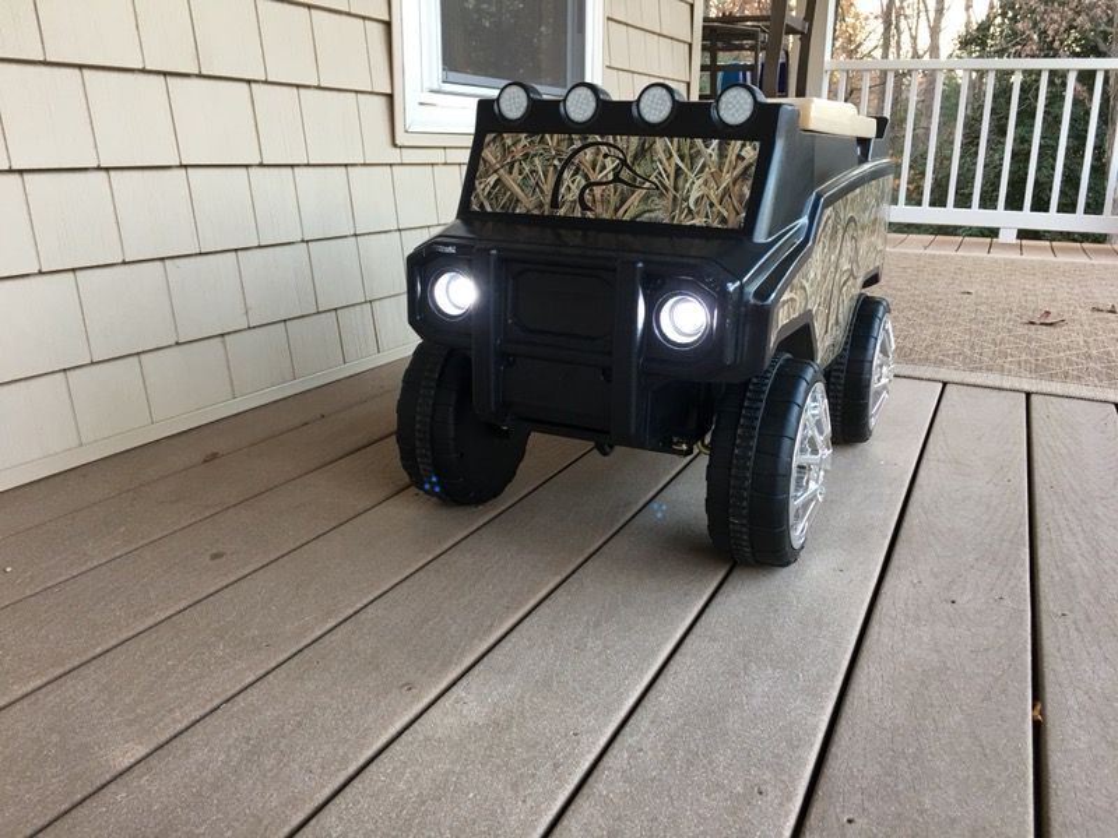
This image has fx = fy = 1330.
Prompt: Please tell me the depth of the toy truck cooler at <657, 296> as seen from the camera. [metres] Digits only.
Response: 1.306

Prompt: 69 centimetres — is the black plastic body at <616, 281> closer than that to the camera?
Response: no

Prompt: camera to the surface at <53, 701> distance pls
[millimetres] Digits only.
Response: 1173

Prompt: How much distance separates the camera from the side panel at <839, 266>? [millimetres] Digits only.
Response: 1557

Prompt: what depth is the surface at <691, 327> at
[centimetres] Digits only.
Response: 130.1

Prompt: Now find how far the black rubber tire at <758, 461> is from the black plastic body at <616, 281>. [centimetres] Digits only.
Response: 23.0

